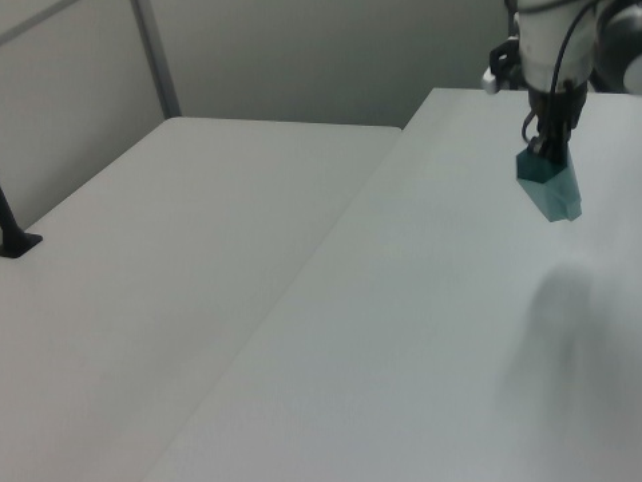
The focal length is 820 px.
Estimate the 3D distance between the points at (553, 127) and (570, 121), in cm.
5.0
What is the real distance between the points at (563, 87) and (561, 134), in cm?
12.0
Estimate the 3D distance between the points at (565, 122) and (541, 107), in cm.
5.0
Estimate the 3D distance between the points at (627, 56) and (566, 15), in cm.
9.2
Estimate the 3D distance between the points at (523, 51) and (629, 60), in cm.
16.7
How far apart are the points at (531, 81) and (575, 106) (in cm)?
7.5
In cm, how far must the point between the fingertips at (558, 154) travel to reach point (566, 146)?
2.4
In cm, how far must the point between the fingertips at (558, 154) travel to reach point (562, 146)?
4.2
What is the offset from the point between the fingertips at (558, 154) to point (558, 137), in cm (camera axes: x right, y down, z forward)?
-1.3, -1.2, -6.6
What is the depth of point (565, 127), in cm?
109.8
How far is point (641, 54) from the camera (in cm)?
83.9
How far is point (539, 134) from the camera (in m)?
1.082
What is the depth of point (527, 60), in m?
0.981
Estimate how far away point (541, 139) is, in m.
1.082
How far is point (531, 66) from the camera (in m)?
0.981
